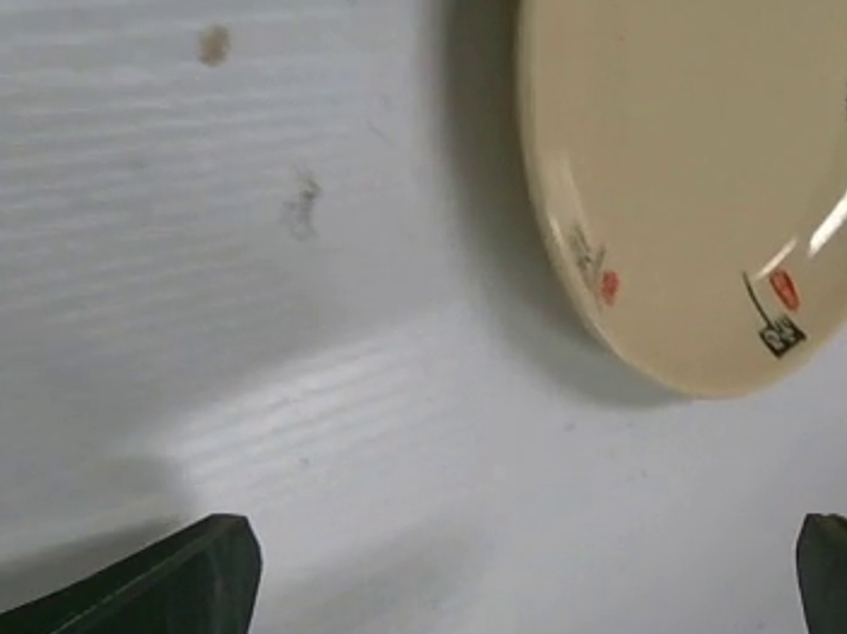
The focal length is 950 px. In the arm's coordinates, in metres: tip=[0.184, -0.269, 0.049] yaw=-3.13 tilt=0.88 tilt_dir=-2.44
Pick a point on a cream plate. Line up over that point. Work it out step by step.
Cream plate: at (742, 6)
Going straight down, the gripper lands at: (375, 457)
Offset right in the image ≈ 0.100 m
Offset up in the image ≈ 0.082 m
Image right, in the arm's axes = (cos(yaw), sin(yaw)) = (cos(-3.13), sin(-3.13)) = (-1.000, -0.012)
Image up, in the arm's axes = (-sin(yaw), cos(yaw)) = (0.012, -1.000)
Move = offset right × image right + offset up × image up = 0.100 × (-1.000, -0.012) + 0.082 × (0.012, -1.000) = (-0.099, -0.083) m
Target = tip + move = (0.184, -0.269) + (-0.099, -0.083) = (0.085, -0.352) m
Distance to move = √((-0.099)² + (-0.083)²) = 0.129 m
Lined up already (within 0.02 m)? 0.129 ≥ 0.02, so no
